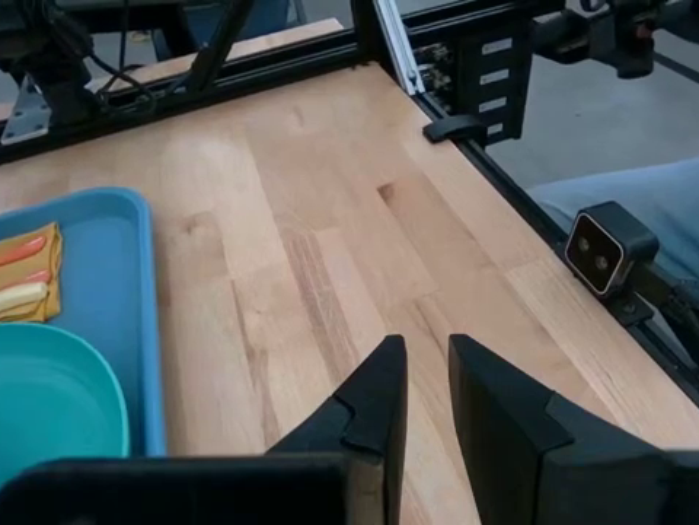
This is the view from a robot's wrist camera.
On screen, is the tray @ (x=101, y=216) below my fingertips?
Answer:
No.
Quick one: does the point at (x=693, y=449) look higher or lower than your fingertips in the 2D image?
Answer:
In the 2D image, the point at (x=693, y=449) appears lower than the fingertips.
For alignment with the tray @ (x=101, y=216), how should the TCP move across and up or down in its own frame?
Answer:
You'd move 270 millimeters to the left and 49 millimeters down.
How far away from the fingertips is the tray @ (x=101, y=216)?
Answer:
About 429 millimeters from the tray.
